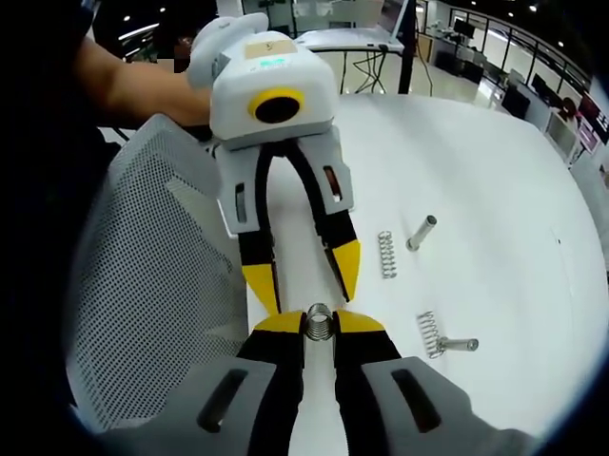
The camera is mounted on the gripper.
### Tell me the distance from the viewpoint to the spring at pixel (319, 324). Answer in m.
approx. 0.112 m

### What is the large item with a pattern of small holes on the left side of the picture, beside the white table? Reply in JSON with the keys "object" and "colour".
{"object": "mesh panel", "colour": "grey"}

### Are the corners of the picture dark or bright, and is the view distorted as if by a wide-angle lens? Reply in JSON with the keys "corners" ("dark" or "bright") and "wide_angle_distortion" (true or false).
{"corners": "dark", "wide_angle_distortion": true}

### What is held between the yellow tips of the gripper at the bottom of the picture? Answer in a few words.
A small metal spring

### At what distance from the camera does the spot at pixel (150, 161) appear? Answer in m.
approx. 0.153 m

